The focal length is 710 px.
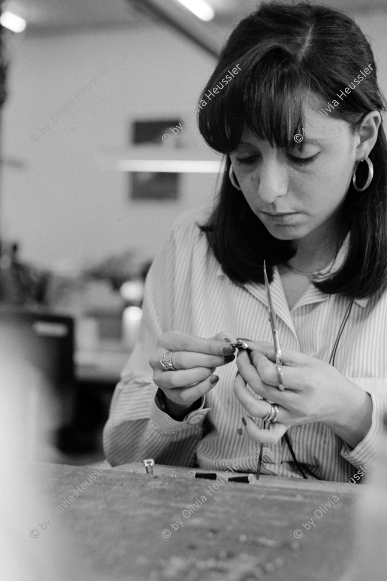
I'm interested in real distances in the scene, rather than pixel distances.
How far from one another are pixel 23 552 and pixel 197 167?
15.1 ft

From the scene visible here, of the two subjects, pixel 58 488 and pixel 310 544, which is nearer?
pixel 310 544

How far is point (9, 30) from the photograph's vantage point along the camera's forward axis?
5868 millimetres

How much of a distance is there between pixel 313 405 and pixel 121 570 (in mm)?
506

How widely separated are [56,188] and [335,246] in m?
5.23

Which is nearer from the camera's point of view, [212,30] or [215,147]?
[215,147]

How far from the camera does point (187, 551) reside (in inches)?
23.9

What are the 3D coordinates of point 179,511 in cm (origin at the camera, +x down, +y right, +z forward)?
(23, -1, 75)

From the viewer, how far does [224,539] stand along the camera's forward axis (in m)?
0.65

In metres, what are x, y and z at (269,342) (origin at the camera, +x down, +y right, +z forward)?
(0.10, 0.14, 1.33)

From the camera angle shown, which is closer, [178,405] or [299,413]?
[299,413]

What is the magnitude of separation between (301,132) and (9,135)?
19.4ft

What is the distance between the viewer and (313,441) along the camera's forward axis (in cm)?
123

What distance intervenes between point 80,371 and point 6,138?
407 cm

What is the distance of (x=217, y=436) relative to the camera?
131cm

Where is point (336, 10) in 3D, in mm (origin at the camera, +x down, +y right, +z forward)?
(-509, 260, 1296)

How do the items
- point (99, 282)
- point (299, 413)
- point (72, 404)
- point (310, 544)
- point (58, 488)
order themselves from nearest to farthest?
point (310, 544) < point (58, 488) < point (299, 413) < point (72, 404) < point (99, 282)

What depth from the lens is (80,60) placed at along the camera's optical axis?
6388 mm

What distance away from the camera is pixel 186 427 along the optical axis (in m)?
1.28

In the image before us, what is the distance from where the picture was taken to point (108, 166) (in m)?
6.20

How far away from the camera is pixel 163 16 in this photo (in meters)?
3.06

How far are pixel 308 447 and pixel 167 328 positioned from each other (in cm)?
41

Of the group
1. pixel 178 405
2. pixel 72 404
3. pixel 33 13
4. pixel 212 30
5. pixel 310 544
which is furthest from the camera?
pixel 33 13
